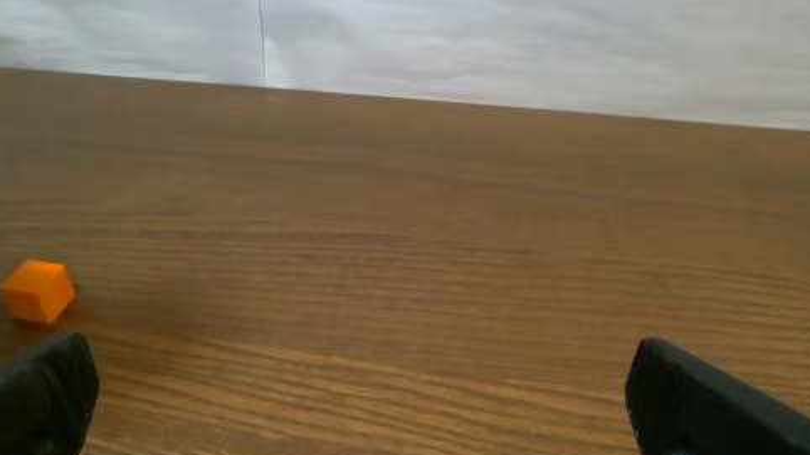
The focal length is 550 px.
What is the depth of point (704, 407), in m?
0.078
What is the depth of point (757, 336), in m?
0.339
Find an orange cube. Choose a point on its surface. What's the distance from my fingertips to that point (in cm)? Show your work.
Where the fingertips would meet: at (361, 366), depth ≈ 9.9 cm
Orange cube: at (36, 289), depth ≈ 33.1 cm
Ahead = object depth − fingertip depth = 33.1 − 9.9 = 23.2 cm
Right of the fingertips ≈ -19.6 cm
Down from the fingertips ≈ 2.5 cm
Distance = √(ahead² + right² + down²) = √(23.2² + (-19.6)² + 2.5²) = 30.5 cm
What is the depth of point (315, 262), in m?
0.395
